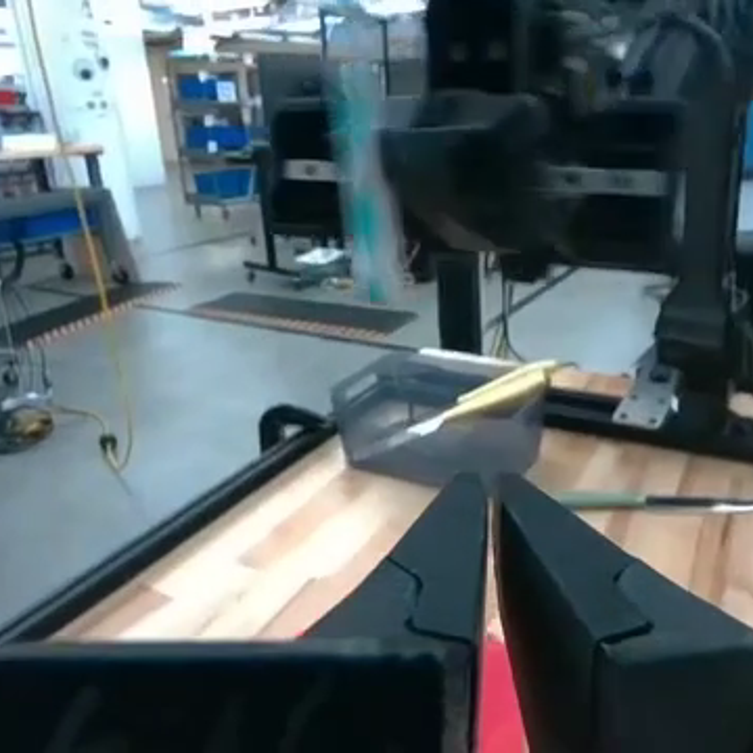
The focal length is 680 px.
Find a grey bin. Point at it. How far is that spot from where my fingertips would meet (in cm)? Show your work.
Where the fingertips would meet: at (489, 501), depth ≈ 11.0 cm
Grey bin: at (408, 385), depth ≈ 81.3 cm
Ahead = object depth - fingertip depth = 81.3 - 11.0 = 70.3 cm
Right of the fingertips ≈ -3.1 cm
Down from the fingertips ≈ -1.5 cm
Distance = √(ahead² + right² + down²) = √(70.3² + (-3.1)² + (-1.5)²) = 70.4 cm
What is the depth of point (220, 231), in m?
6.341
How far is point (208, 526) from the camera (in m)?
0.599
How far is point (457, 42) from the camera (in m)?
0.286
